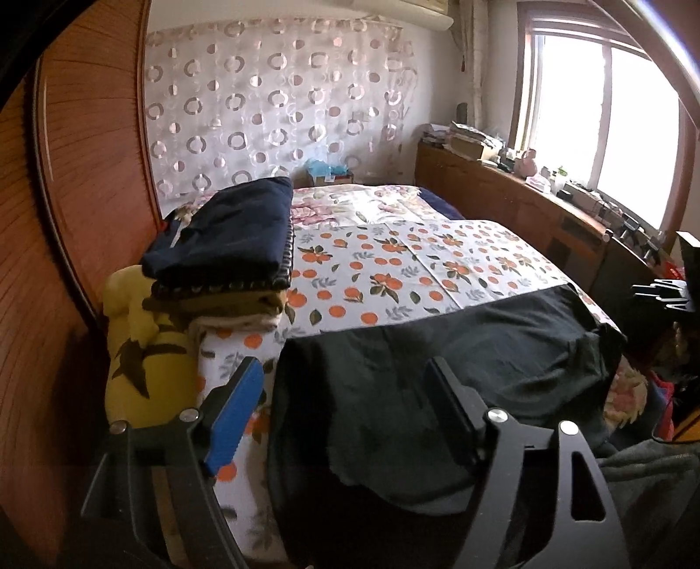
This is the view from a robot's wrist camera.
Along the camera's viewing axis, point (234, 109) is 1.481 m out.
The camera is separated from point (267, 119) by 1.614 m.
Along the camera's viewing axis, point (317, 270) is 0.383 m out.
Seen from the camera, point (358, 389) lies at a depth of 0.227 m.
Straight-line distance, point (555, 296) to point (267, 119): 2.009 m.
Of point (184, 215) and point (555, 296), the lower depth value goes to point (555, 296).
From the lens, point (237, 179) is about 1.811 m away.
